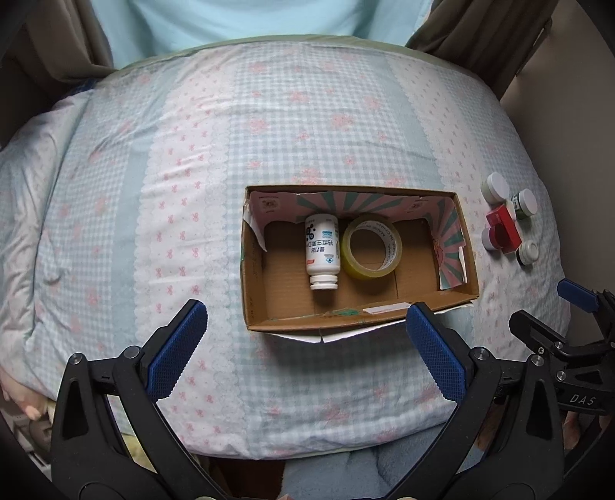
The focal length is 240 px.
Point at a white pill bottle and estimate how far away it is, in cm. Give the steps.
Pixel: (322, 250)
Edge pixels: (320, 213), (324, 290)
Size in the image = √((324 − 320)² + (290 − 213)²) = 77 px
True size ≈ 10.9 cm
Distance = focal length × true size ÷ size in the image = 240 × 10.9 ÷ 77 = 34.0 cm
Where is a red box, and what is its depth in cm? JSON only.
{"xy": [504, 230], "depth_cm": 38.1}
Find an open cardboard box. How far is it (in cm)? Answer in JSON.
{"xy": [384, 313], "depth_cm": 26.9}
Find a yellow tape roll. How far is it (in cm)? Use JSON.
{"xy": [371, 246], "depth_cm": 38.2}
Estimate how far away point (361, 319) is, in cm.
25.5
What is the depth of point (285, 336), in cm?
24.3
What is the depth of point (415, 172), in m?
0.434
